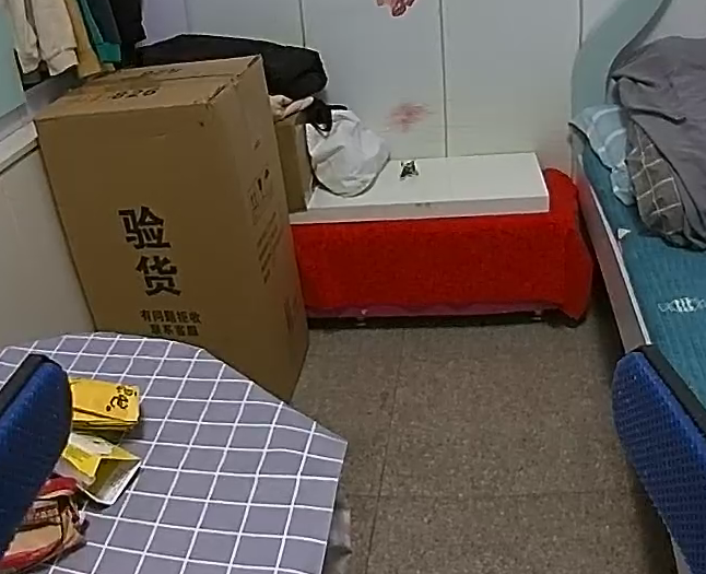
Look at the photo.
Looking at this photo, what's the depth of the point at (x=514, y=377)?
In camera coordinates, the point at (x=514, y=377) has a depth of 1694 mm.

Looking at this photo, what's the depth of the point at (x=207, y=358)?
In camera coordinates, the point at (x=207, y=358) has a depth of 750 mm.

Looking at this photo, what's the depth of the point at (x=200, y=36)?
In camera coordinates, the point at (x=200, y=36) has a depth of 1815 mm.

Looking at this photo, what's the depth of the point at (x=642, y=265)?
In camera coordinates, the point at (x=642, y=265) has a depth of 1287 mm.

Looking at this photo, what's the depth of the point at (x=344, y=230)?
In camera coordinates, the point at (x=344, y=230) has a depth of 1729 mm.

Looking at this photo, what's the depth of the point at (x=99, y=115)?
In camera coordinates, the point at (x=99, y=115) has a depth of 1256 mm.

